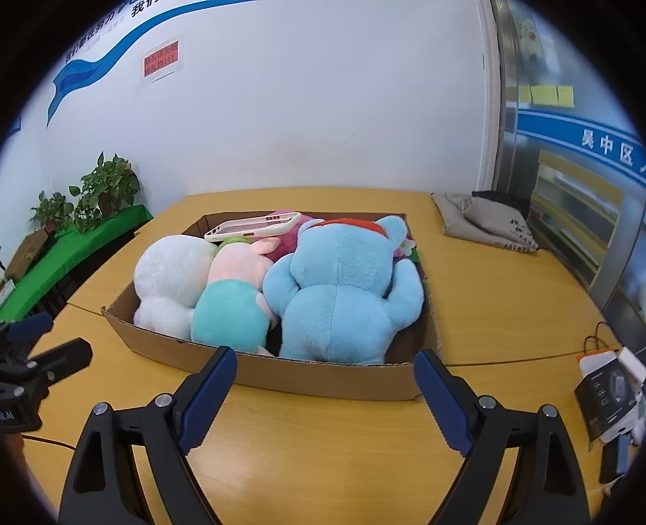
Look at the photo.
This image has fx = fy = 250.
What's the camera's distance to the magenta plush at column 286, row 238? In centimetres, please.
about 32.7 cm
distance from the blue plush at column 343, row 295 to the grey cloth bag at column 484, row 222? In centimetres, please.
about 55.7 cm
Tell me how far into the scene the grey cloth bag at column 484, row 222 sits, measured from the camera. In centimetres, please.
about 57.0 cm
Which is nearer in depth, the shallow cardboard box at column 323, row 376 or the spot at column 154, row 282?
the shallow cardboard box at column 323, row 376
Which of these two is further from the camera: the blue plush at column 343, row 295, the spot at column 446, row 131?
the spot at column 446, row 131
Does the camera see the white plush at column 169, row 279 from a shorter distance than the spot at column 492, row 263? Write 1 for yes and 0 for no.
1
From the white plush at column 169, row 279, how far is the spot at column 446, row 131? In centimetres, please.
about 99.3 cm
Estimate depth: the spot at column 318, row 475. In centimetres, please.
about 18.9 cm
